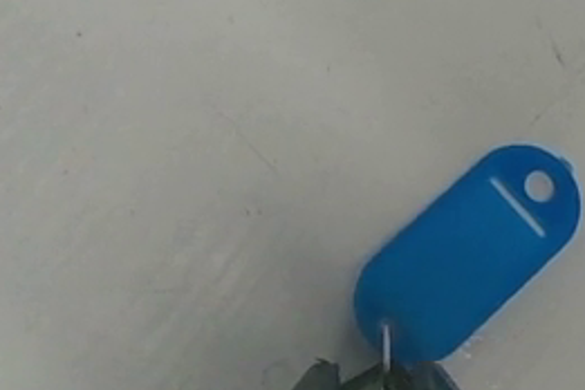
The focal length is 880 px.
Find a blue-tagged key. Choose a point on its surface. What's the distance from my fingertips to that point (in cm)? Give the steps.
Where the fingertips would meet: pixel (375, 386), depth ≈ 14.9 cm
Blue-tagged key: pixel (438, 281), depth ≈ 15.4 cm
Ahead = object depth - fingertip depth = 15.4 - 14.9 = 0.5 cm
Right of the fingertips ≈ 1.1 cm
Down from the fingertips ≈ -1.8 cm
Total distance = √(ahead² + right² + down²) = √(0.5² + 1.1² + (-1.8)²) = 2.2 cm
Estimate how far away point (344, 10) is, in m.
0.162
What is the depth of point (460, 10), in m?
0.164
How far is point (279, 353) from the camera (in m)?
0.155
